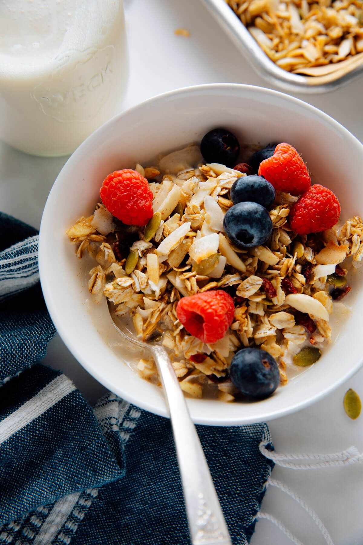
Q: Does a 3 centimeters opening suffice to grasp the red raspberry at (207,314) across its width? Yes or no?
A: yes
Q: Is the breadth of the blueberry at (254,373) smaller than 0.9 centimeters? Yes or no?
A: no
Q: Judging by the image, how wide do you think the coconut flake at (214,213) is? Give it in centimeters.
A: Probably around 0.7 centimeters.
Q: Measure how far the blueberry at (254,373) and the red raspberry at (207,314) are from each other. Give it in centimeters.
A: About 2.8 centimeters.
